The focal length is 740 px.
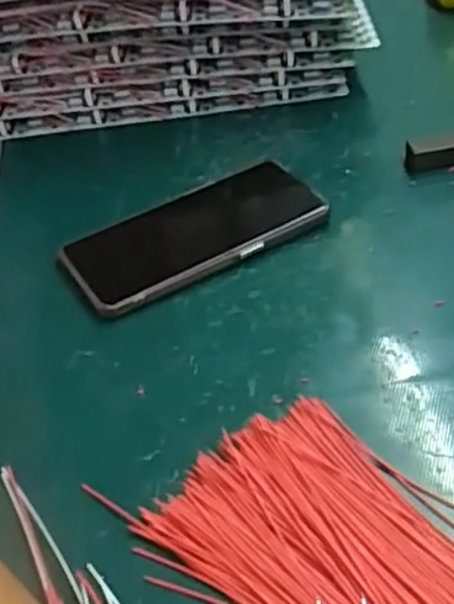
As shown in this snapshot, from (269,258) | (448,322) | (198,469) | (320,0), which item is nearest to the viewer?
(198,469)

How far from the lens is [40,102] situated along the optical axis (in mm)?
596

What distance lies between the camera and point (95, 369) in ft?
1.327

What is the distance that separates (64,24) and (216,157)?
0.144m

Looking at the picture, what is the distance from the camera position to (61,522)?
33.3cm

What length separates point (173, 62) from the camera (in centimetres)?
57.8

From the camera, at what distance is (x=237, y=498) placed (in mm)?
324

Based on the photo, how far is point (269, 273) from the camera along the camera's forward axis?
453 mm

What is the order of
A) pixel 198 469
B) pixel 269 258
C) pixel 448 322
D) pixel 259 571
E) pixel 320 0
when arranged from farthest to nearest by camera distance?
1. pixel 320 0
2. pixel 269 258
3. pixel 448 322
4. pixel 198 469
5. pixel 259 571

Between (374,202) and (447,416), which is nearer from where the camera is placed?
(447,416)

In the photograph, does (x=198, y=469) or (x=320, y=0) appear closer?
(x=198, y=469)

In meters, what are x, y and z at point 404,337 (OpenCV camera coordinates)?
(0.097, 0.019, 0.398)

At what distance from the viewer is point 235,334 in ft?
1.348

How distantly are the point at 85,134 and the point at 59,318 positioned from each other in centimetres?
22.0

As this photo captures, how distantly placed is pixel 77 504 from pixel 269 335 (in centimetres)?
13.8

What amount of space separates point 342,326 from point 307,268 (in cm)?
5.8

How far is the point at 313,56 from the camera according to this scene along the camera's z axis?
57.5cm

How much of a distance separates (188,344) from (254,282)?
6.5 cm

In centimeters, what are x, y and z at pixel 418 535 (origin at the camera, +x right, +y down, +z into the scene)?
(8.1, 9.9, 30.3)

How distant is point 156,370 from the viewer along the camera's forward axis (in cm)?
39.7

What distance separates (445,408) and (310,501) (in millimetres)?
90

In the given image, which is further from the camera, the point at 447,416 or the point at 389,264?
the point at 389,264

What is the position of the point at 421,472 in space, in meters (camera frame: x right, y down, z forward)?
(0.091, 0.080, 0.335)
